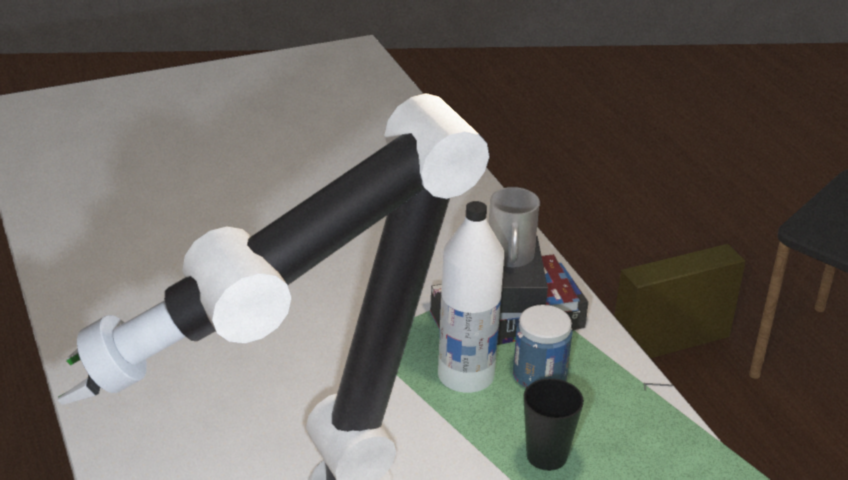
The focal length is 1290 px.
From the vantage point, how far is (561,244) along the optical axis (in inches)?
152.24

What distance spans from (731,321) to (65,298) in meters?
1.98

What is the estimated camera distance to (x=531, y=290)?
1979mm

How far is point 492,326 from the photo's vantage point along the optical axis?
6.256 ft

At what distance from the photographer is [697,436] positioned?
189.9cm

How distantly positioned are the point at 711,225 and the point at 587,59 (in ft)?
3.67

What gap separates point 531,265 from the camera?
6.633 ft

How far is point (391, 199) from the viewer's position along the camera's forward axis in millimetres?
1451

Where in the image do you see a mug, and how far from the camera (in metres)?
[515,224], 1.959 metres

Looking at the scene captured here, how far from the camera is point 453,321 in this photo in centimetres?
189.4

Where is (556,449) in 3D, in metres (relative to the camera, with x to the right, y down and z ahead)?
(0.185, 0.293, 1.803)

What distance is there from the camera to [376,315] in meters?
1.59

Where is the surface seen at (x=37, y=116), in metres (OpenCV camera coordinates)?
(-0.780, -0.249, 2.603)

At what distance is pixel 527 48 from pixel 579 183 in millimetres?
950

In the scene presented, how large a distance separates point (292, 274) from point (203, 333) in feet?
0.38

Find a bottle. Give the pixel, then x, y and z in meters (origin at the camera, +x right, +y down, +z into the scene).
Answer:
(470, 303), at (0.067, 0.092, 1.864)

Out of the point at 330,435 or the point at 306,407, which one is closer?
the point at 330,435

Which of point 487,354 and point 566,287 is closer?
point 487,354

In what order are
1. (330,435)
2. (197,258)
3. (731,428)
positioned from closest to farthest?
(197,258) → (330,435) → (731,428)
